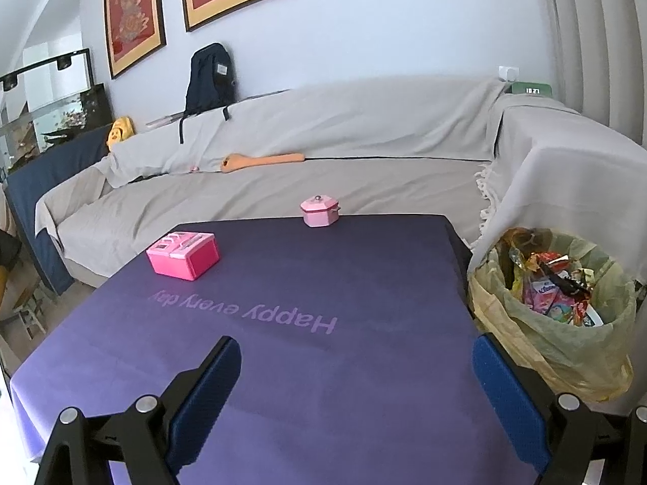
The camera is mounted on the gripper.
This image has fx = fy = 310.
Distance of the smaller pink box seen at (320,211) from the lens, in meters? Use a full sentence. The z-distance from the camera to the smaller pink box seen at (320,211) is 0.53 m.
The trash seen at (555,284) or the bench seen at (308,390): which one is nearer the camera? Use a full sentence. Comparing the trash seen at (555,284) with the bench seen at (308,390), the nearer to the camera is the bench.
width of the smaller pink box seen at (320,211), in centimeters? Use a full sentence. Width-wise, the smaller pink box seen at (320,211) comes in at 7 cm.
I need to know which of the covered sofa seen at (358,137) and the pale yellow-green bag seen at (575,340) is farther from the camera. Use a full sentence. Of the covered sofa seen at (358,137) and the pale yellow-green bag seen at (575,340), the one farther from the camera is the covered sofa.
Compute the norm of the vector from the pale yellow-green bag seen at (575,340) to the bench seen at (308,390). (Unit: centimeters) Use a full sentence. From the pale yellow-green bag seen at (575,340) to the bench seen at (308,390) it is 27 cm.
